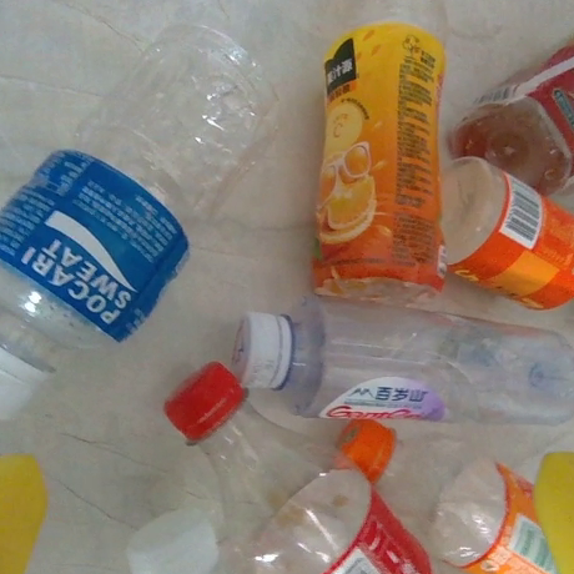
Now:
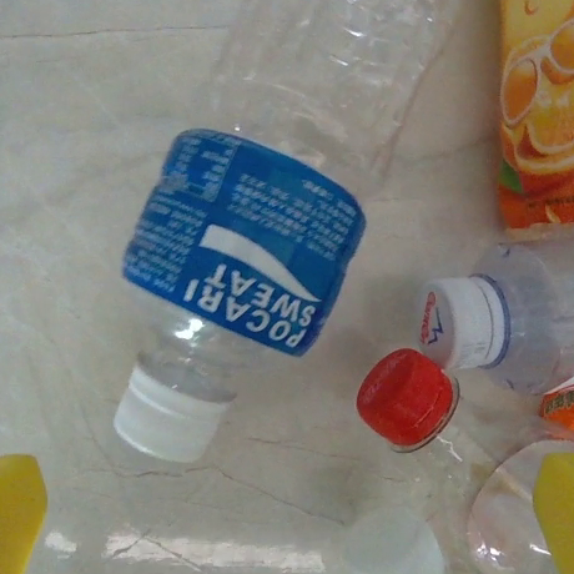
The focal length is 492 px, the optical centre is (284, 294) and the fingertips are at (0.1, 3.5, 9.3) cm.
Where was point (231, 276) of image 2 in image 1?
[63, 251]
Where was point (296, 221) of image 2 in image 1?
[124, 222]
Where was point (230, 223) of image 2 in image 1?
[71, 212]
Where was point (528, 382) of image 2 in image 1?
[305, 403]
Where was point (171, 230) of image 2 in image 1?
[25, 211]
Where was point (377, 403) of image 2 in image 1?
[177, 400]
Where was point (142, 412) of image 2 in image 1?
out of view
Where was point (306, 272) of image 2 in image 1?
[127, 264]
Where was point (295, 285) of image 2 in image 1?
[115, 270]
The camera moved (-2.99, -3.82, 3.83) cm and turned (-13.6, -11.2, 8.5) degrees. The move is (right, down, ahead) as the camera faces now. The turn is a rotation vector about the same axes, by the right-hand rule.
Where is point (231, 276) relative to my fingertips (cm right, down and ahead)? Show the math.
Same point in image 1: (63, 251)
Lens distortion: small
Without the rotation = (63, 251) rotated by (13.6, 11.2, -8.5) degrees = (152, 162)
Disparity in y = 162 - 276 = -114 px
Pixels from centre = 162 - 294 = -132 px
Depth = (focal length × move down - pixels from centre × move ahead) / disparity = (492 × (-3.82) - (-132) × 3.83) / (-114) = (-1879.44 - (-505.56)) / (-114) = -1373.88 / (-114) = 12.1 cm
Right of the camera = (x - centre x) × depth / focal length = (231 - 284) × 12.1 / 492 = -1.3 cm
Down from the camera = (y - centre y) × depth / focal length = (276 - 294) × 12.1 / 492 = -0.4 cm
Offset = (right, down, depth) - fingertips = (-1.3, -0.4, 12.1) - (0.1, 3.5, 9.3) = (-1.4, -3.9, 2.8) cm
Would the fingertips close on that exact spot? no
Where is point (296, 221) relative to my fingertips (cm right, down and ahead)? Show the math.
Same point in image 1: (124, 222)
Lens distortion: small
Without the rotation = (124, 222) rotated by (13.6, 11.2, -8.5) degrees = (201, 121)
Disparity in y = 121 - 221 = -100 px
Pixels from centre = 121 - 294 = -173 px
Depth = (focal length × move down - pixels from centre × move ahead) / disparity = (492 × (-3.82) - (-173) × 3.83) / (-100) = (-1879.44 - (-662.59)) / (-100) = -1216.85 / (-100) = 12.2 cm
Right of the camera = (x - centre x) × depth / focal length = (296 - 284) × 12.2 / 492 = 0.3 cm
Down from the camera = (y - centre y) × depth / focal length = (221 - 294) × 12.2 / 492 = -1.8 cm
Offset = (right, down, depth) - fingertips = (0.3, -1.8, 12.2) - (0.1, 3.5, 9.3) = (0.2, -5.3, 2.9) cm
Would the fingertips close on that exact spot? no
